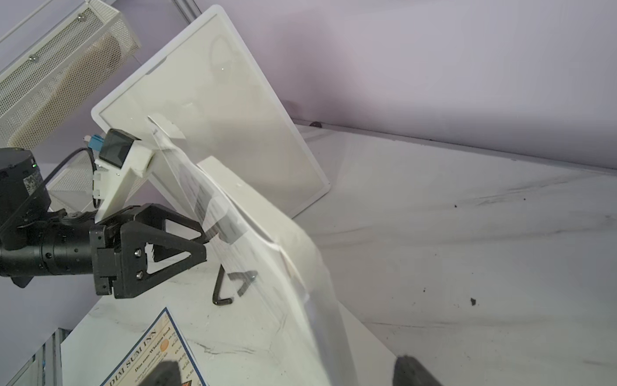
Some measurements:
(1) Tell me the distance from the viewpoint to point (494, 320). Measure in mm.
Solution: Around 305 millimeters.
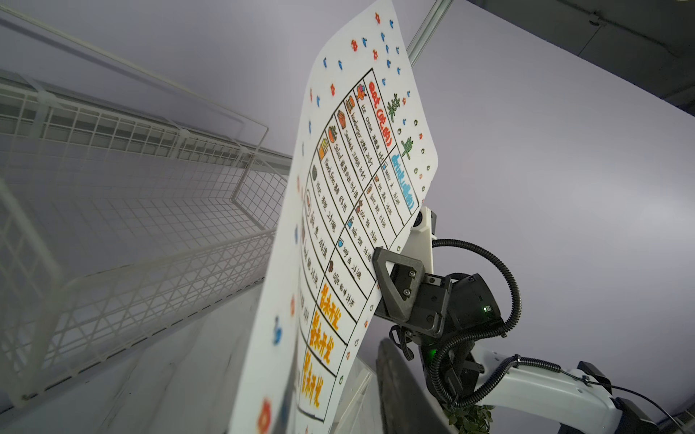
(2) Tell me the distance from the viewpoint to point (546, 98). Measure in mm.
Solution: Around 618 millimeters.
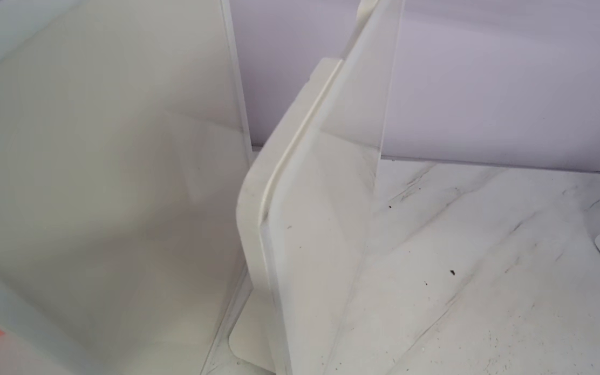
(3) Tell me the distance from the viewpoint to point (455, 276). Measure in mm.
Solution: Around 478 millimeters.
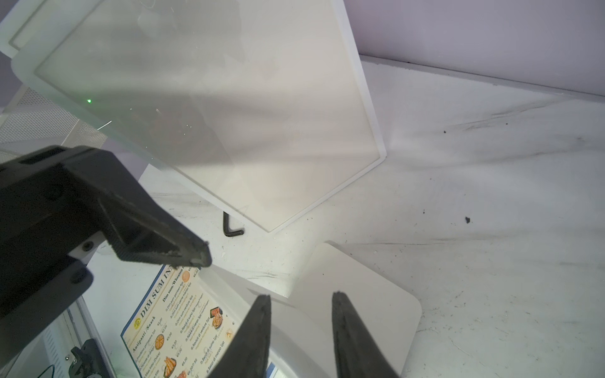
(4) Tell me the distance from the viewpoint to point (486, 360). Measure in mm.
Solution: Around 227 millimeters.
